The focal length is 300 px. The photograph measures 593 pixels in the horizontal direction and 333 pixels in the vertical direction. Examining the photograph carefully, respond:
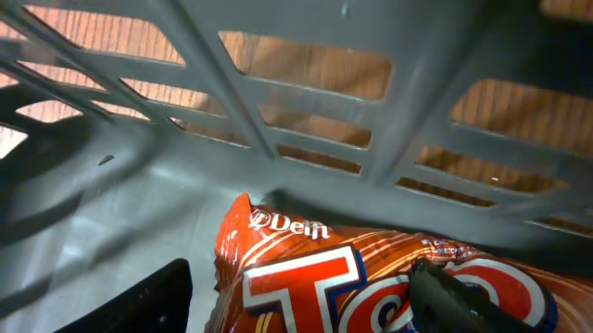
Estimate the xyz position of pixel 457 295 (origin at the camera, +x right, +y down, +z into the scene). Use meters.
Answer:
(0.037, 0.030, 0.069)

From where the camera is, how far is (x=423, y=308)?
8.7cm

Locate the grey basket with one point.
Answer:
(306, 110)

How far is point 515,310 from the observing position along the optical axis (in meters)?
0.095

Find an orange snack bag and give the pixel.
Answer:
[372, 277]

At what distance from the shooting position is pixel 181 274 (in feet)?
0.293

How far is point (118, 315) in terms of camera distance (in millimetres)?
60

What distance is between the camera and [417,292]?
0.091 m

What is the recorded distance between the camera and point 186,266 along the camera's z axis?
9.4 centimetres

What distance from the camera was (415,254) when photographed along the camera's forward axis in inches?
4.11

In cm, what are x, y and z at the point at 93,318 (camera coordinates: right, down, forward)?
(-4.0, 3.0, 5.8)

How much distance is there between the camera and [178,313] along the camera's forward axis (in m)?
0.087
